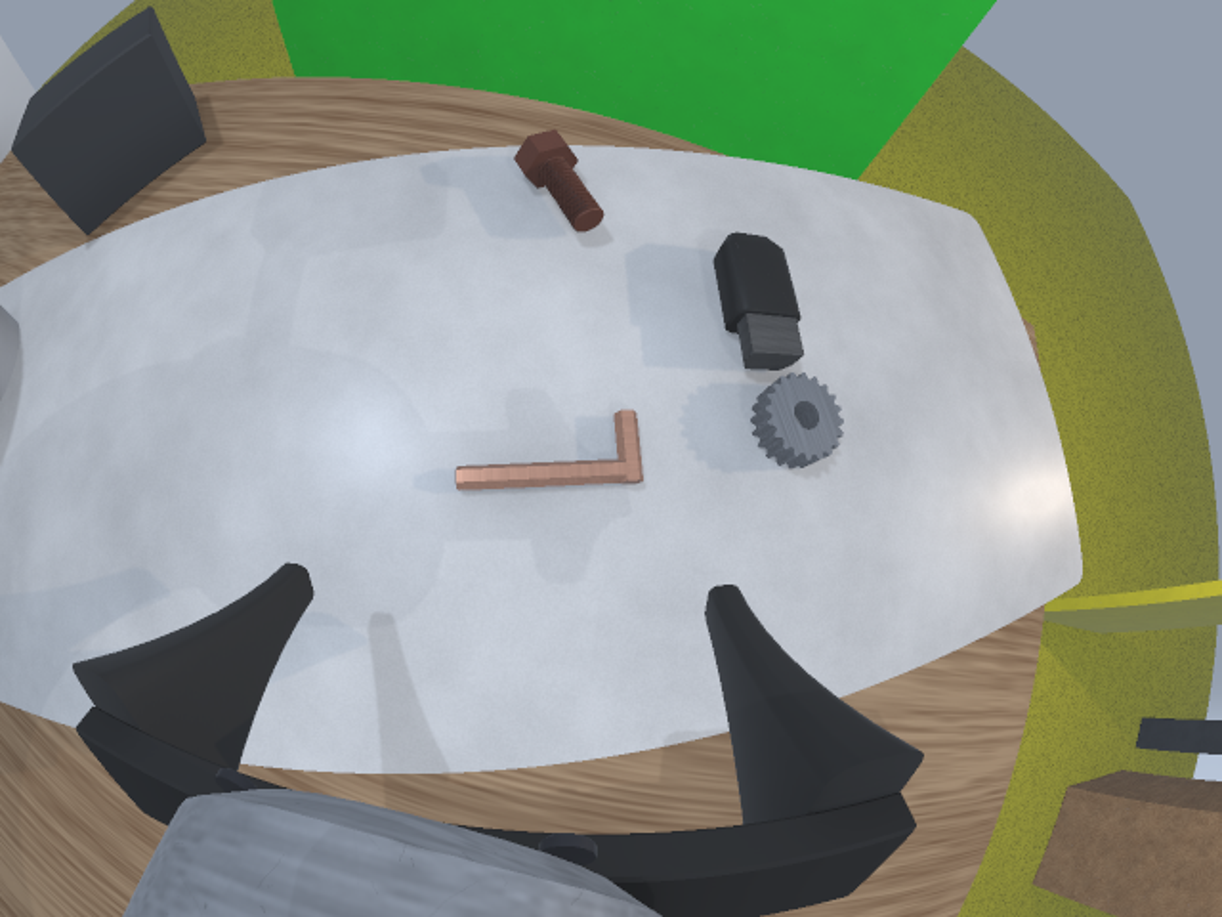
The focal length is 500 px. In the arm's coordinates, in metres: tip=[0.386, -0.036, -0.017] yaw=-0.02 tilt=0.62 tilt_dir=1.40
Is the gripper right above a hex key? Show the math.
Hex key: pixel (564, 470)
Spot straight below the gripper: (504, 594)
Error right in the image ≈ 0.014 m
Error up in the image ≈ 0.034 m
Image right, in the arm's axes = (cos(yaw), sin(yaw)) = (cos(-0.02), sin(-0.02)) = (1.000, -0.020)
Image up, in the arm's axes = (-sin(yaw), cos(yaw)) = (0.020, 1.000)
Move = error right × image right + error up × image up = 0.014 × (1.000, -0.020) + 0.034 × (0.020, 1.000) = (0.015, 0.034) m
Goal = tip + move = (0.386, -0.036) + (0.015, 0.034) = (0.401, -0.002) m
Distance to move = √(0.015² + 0.034²) = 0.037 m
Lined up (within 0.02 m)? 0.037 ≥ 0.02, so no
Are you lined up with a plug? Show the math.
Plug: pixel (758, 300)
Spot straight below the gripper: (504, 594)
Error right in the image ≈ 0.072 m
Error up in the image ≈ 0.089 m
Image right, in the arm's axes = (cos(yaw), sin(yaw)) = (cos(-0.02), sin(-0.02)) = (1.000, -0.020)
Image up, in the arm's axes = (-sin(yaw), cos(yaw)) = (0.020, 1.000)
Move = error right × image right + error up × image up = 0.072 × (1.000, -0.020) + 0.089 × (0.020, 1.000) = (0.074, 0.088) m
Goal = tip + move = (0.386, -0.036) + (0.074, 0.088) = (0.460, 0.052) m
Distance to move = √(0.074² + 0.088²) = 0.115 m
Lined up (within 0.02 m)? 0.115 ≥ 0.02, so no
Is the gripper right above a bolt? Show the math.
Bolt: pixel (558, 176)
Spot straight below the gripper: (504, 594)
Error right in the image ≈ 0.006 m
Error up in the image ≈ 0.134 m
Image right, in the arm's axes = (cos(yaw), sin(yaw)) = (cos(-0.02), sin(-0.02)) = (1.000, -0.020)
Image up, in the arm's axes = (-sin(yaw), cos(yaw)) = (0.020, 1.000)
Move = error right × image right + error up × image up = 0.006 × (1.000, -0.020) + 0.134 × (0.020, 1.000) = (0.009, 0.134) m
Goal = tip + move = (0.386, -0.036) + (0.009, 0.134) = (0.395, 0.098) m
Distance to move = √(0.009² + 0.134²) = 0.134 m
Lined up (within 0.02 m)? 0.134 ≥ 0.02, so no
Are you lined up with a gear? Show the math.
Gear: pixel (808, 413)
Spot straight below the gripper: (504, 594)
Error right in the image ≈ 0.092 m
Error up in the image ≈ 0.057 m
Image right, in the arm's axes = (cos(yaw), sin(yaw)) = (cos(-0.02), sin(-0.02)) = (1.000, -0.020)
Image up, in the arm's axes = (-sin(yaw), cos(yaw)) = (0.020, 1.000)
Move = error right × image right + error up × image up = 0.092 × (1.000, -0.020) + 0.057 × (0.020, 1.000) = (0.093, 0.055) m
Goal = tip + move = (0.386, -0.036) + (0.093, 0.055) = (0.479, 0.019) m
Distance to move = √(0.093² + 0.055²) = 0.108 m
Lined up (within 0.02 m)? 0.108 ≥ 0.02, so no
